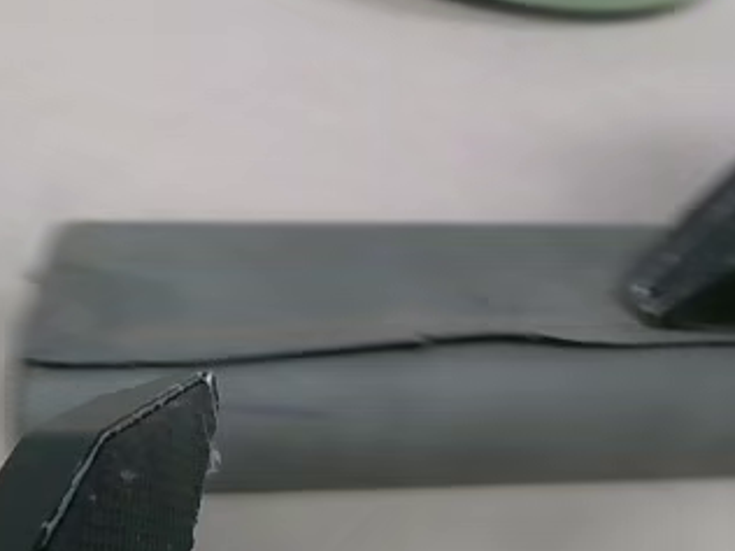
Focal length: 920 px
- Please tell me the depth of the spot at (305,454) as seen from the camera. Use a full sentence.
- Relative to the camera, the spot at (305,454) sits at a depth of 162 millimeters.
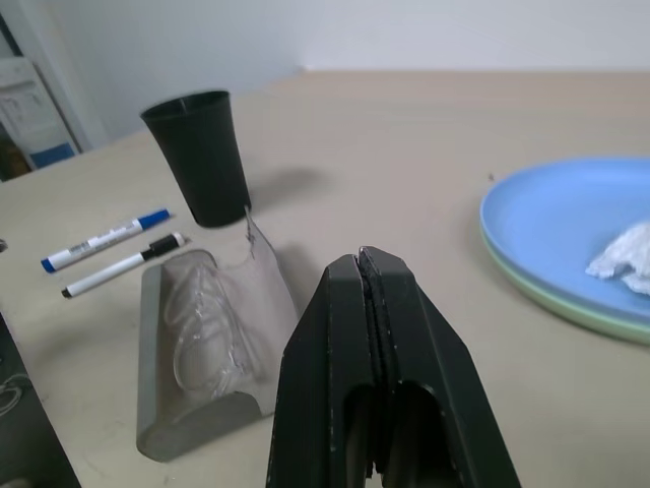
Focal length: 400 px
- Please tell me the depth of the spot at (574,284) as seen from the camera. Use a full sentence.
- Relative to the camera, the spot at (574,284) sits at a depth of 230 millimeters.
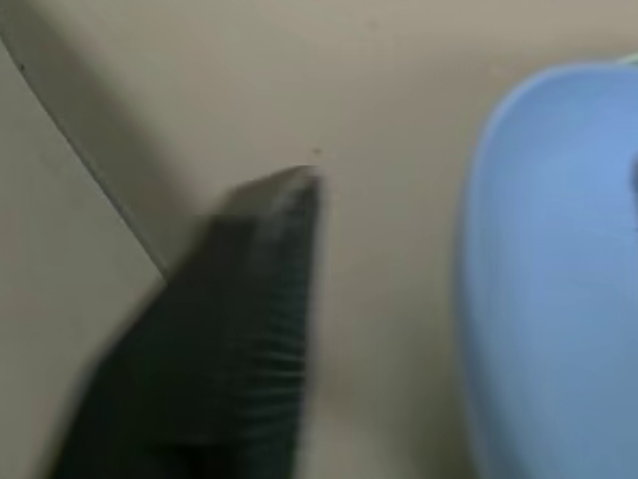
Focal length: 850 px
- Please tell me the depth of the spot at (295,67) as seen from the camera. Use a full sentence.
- Relative to the camera, the spot at (295,67) sits at a depth of 209 millimeters.
